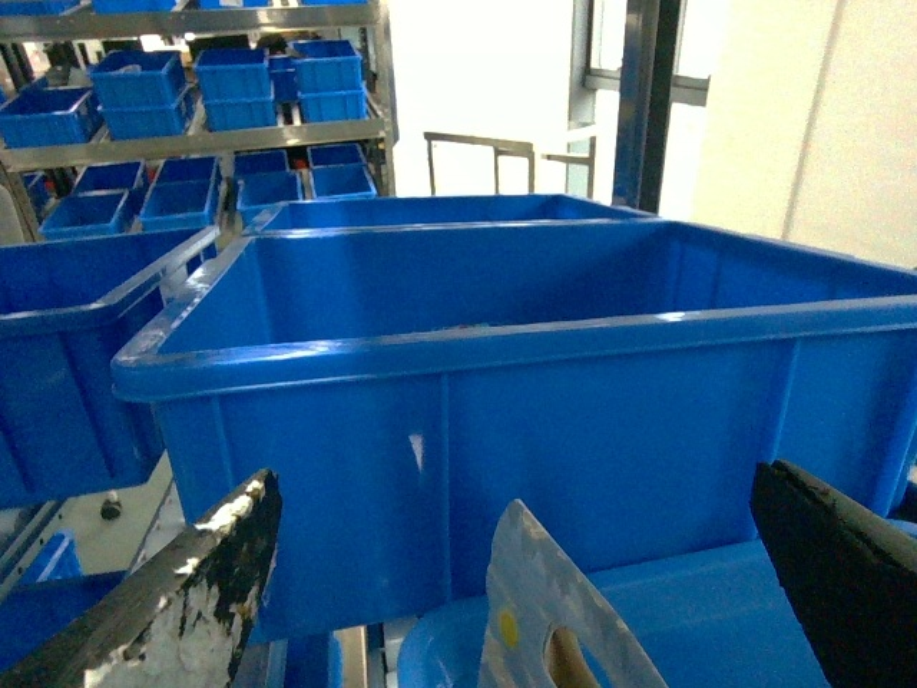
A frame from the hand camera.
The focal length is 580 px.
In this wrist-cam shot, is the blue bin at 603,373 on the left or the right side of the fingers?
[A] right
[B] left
[A]

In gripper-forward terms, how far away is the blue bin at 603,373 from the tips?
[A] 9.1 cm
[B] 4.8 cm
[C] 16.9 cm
[C]

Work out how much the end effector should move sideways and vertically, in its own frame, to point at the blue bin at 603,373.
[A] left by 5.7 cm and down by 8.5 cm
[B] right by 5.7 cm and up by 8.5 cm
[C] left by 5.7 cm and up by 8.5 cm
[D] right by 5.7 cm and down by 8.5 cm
[D]

